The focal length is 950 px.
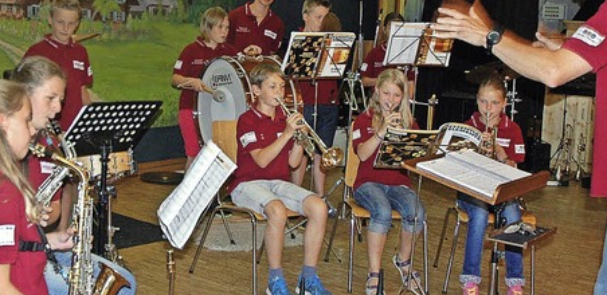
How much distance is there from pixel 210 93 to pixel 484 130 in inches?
100

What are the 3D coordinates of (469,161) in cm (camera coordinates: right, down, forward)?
(74, 6, 426)

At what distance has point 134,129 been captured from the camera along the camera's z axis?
4.58 m

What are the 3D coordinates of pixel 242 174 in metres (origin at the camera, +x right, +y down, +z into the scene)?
(-0.35, 0.16, 5.47)

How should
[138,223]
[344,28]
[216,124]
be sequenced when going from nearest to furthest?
[216,124]
[138,223]
[344,28]

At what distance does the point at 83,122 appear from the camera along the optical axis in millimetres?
4312

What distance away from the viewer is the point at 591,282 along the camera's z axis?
19.3 ft

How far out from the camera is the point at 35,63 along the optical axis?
13.2 ft

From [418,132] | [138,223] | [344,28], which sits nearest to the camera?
[418,132]

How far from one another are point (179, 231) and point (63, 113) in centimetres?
215

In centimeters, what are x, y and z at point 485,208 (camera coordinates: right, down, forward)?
(101, 34, 528)

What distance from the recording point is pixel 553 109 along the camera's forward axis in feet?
32.0

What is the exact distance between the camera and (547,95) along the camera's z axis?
9.78m

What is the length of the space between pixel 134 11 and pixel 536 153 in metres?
4.09

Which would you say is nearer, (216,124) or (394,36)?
(216,124)

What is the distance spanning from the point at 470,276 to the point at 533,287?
450mm

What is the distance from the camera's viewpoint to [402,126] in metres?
5.20

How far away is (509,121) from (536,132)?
408 cm

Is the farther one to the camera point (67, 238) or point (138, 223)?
point (138, 223)

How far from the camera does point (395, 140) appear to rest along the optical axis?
4716mm

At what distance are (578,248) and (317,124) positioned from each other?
2.32 meters

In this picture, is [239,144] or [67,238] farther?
[239,144]

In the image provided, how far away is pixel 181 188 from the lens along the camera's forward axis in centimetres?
386
